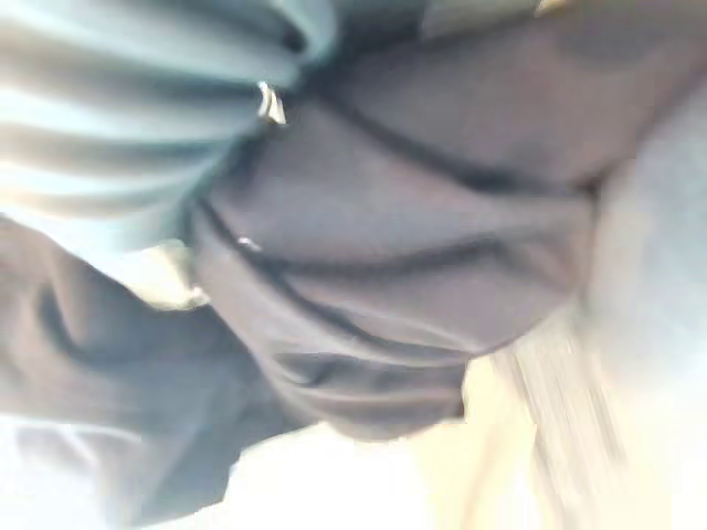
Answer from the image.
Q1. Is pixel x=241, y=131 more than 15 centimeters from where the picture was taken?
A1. no

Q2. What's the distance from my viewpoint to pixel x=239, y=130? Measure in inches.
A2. I'd say 3.3 inches.

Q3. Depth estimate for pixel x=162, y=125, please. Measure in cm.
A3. The camera is 7.5 centimeters from pixel x=162, y=125.

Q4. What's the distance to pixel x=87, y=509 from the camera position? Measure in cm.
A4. I'd say 13.1 centimeters.

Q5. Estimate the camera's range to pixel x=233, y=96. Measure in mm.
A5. I'd estimate 81 millimeters.

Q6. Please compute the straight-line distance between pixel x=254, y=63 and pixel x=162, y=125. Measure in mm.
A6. The distance is about 25 millimeters.

